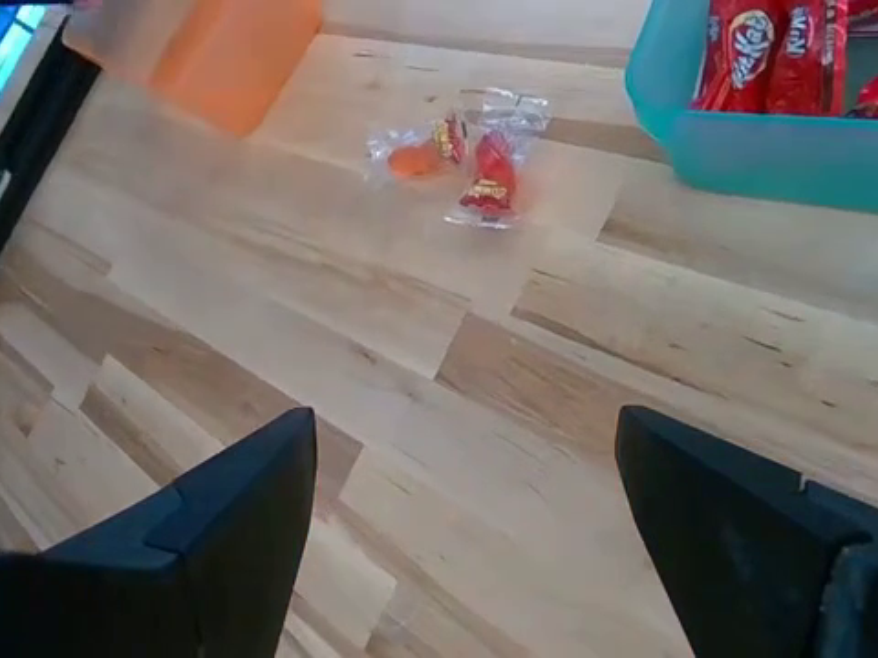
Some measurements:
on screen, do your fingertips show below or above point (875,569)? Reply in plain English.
The fingertips appear above point (875,569) in the image.

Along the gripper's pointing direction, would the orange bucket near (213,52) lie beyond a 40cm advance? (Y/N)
N

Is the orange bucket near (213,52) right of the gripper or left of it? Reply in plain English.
For alignment with the orange bucket near (213,52), the direction of travel is left.

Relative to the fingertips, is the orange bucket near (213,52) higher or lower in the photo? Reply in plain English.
The orange bucket near (213,52) is higher in the photo.

